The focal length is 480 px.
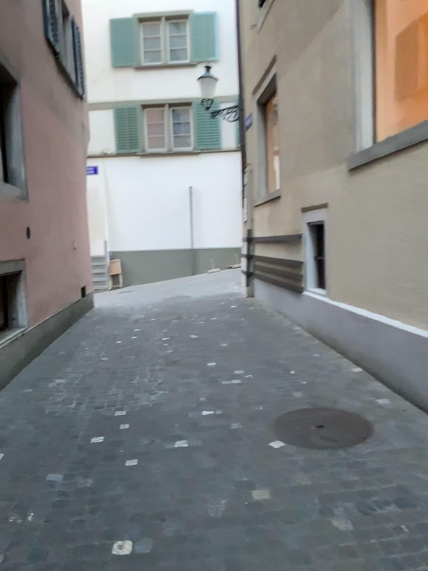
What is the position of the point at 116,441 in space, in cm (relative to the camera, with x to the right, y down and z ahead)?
(-68, 114, 333)

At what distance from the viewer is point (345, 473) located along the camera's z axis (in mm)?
2725

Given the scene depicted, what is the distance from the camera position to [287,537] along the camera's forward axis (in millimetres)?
2211

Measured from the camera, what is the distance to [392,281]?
4.09 metres

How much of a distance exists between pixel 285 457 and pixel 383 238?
86.8 inches

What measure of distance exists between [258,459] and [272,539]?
755 mm

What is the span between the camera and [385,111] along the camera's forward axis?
14.6 feet

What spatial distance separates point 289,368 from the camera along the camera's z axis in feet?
15.7

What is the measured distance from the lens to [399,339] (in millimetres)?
3910

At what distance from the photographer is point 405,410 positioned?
3.54 metres

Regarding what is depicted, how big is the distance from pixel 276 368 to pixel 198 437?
1.68 meters

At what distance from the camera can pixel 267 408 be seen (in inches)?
148

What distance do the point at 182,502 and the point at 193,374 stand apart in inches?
87.9

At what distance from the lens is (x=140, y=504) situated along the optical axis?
256 centimetres

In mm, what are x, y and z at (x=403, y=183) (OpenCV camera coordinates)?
(1527, -772, 3811)

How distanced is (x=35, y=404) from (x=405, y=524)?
9.97ft

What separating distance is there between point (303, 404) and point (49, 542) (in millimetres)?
2160

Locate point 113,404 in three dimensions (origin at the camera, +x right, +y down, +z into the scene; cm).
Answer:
(-85, 106, 406)
